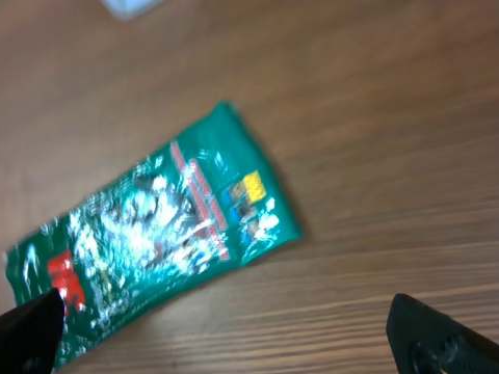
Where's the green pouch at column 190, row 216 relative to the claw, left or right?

left

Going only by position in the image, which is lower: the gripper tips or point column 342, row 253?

the gripper tips

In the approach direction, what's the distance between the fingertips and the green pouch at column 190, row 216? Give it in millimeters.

173

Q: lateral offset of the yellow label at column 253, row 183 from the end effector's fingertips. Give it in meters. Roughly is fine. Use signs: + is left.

-0.02

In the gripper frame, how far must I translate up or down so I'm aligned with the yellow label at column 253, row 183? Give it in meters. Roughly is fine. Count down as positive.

0.04

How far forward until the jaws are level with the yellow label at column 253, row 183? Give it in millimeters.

169

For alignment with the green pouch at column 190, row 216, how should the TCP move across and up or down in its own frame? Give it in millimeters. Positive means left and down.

30, 68

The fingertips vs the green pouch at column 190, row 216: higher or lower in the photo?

lower

